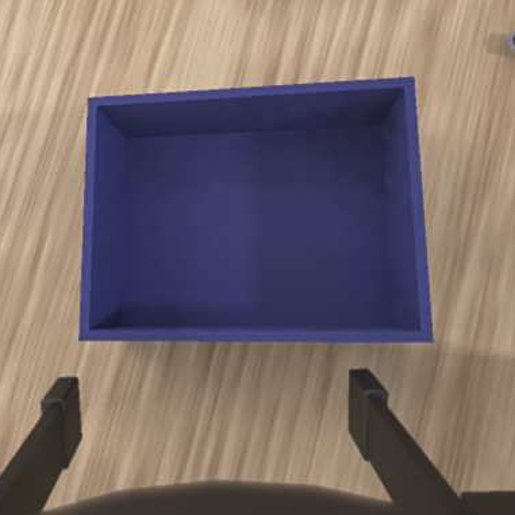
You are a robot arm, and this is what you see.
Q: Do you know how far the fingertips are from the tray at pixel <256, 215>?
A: I'd put it at 0.097 meters.
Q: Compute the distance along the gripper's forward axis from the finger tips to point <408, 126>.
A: Close to 0.049 meters.
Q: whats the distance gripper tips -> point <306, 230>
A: I estimate 0.097 meters.
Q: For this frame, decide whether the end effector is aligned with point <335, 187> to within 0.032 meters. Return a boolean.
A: false
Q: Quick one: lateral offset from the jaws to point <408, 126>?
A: Something like 0.069 meters to the right.
